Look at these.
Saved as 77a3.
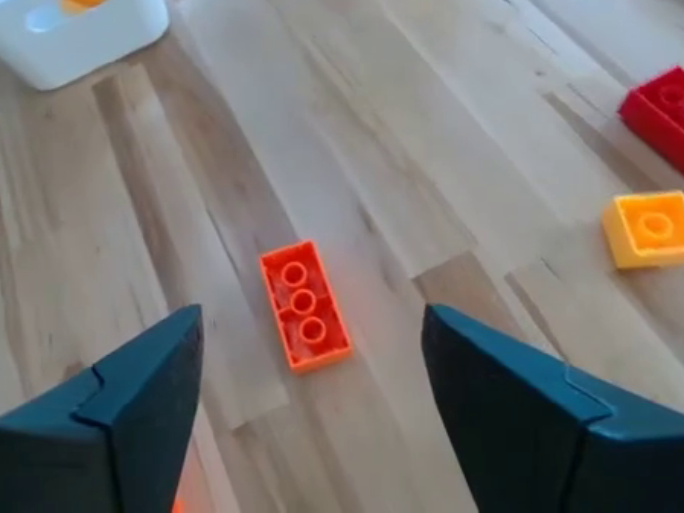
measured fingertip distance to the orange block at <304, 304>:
15.4cm
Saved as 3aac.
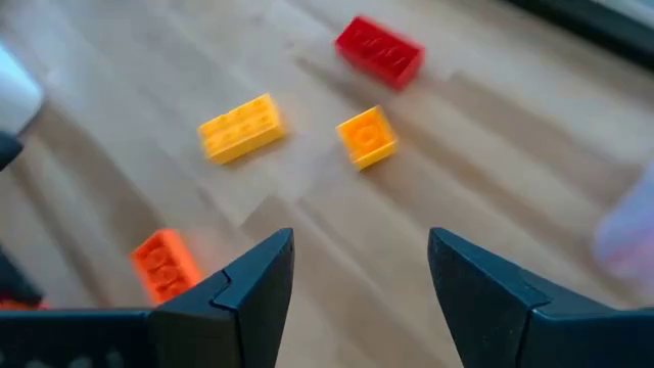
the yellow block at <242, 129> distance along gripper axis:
16.6cm
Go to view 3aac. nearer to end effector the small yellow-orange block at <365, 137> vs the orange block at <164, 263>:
The small yellow-orange block
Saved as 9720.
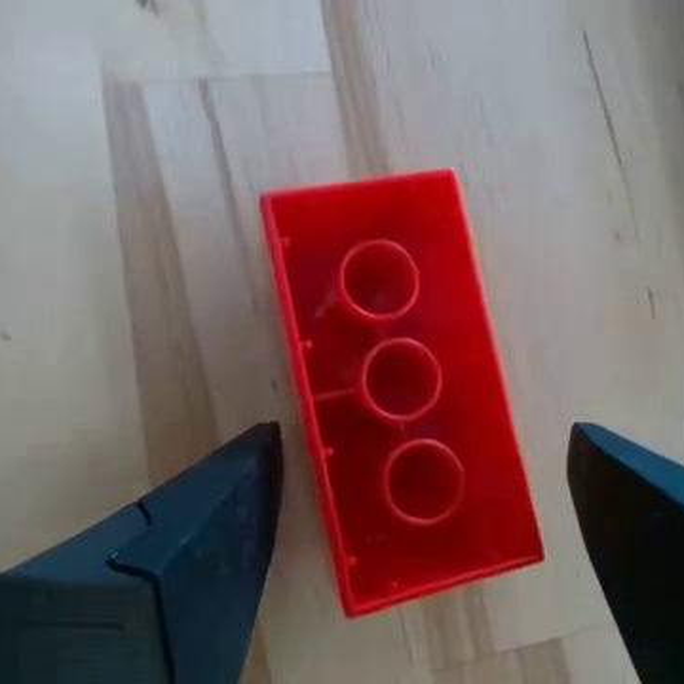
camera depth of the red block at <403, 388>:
9.5cm
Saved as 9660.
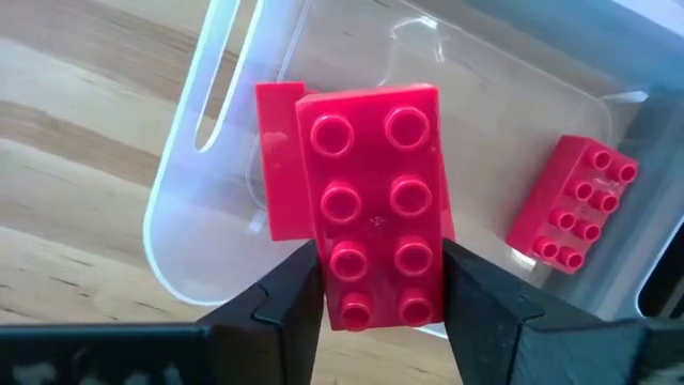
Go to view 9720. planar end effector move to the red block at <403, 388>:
0.6cm to the left and 1.6cm up
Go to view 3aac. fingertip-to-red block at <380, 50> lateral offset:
2.5cm to the right
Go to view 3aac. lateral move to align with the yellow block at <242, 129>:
8.3cm to the left
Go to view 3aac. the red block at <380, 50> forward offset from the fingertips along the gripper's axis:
18.0cm
